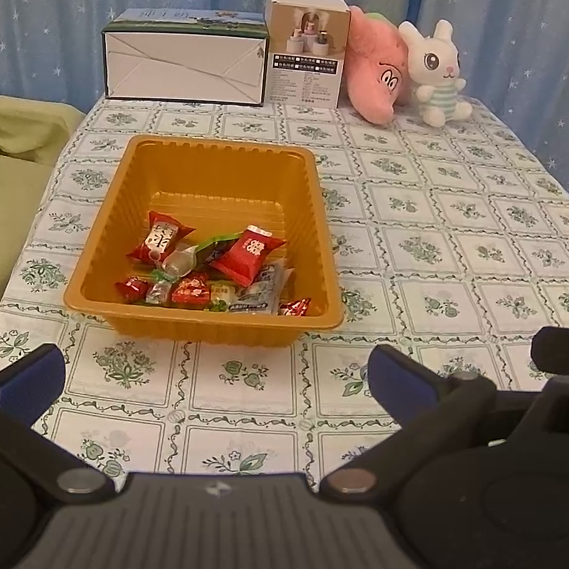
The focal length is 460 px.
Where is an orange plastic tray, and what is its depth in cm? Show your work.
Location: (104, 247)
Endpoints: (90, 232), (332, 250)
Span in pixels = sqrt((332 - 90)^2 + (250 - 232)^2) = 243 px
Actual span: about 21.6 cm
Depth = focal length * actual span / span in pixels = 460 * 21.6 / 243 = 40.9 cm
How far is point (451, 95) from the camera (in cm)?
73.3
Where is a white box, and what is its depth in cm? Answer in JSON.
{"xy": [184, 68], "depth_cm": 73.6}
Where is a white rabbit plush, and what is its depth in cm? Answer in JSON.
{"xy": [436, 71], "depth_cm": 70.1}
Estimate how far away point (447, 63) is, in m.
0.698
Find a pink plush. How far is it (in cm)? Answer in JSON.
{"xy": [374, 68], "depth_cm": 74.5}
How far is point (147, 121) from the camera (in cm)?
71.3
